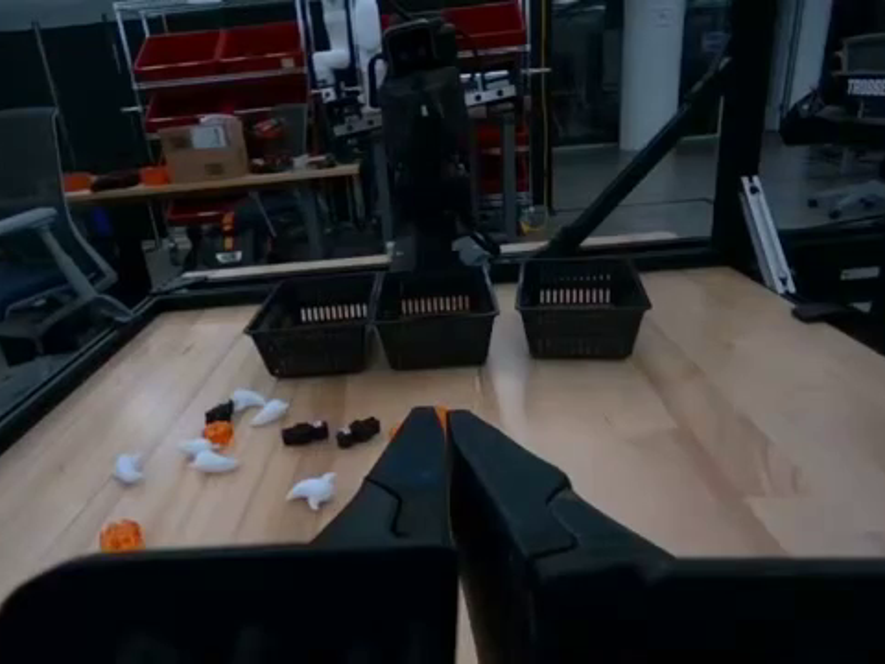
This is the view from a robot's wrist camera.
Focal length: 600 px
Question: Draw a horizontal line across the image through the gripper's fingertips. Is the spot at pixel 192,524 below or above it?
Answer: below

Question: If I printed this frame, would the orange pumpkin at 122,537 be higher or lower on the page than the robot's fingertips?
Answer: lower

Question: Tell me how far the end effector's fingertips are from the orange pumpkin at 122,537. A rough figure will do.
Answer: roughly 323 mm

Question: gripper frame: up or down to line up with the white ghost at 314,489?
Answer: down

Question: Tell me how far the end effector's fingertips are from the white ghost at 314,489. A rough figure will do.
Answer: roughly 293 mm

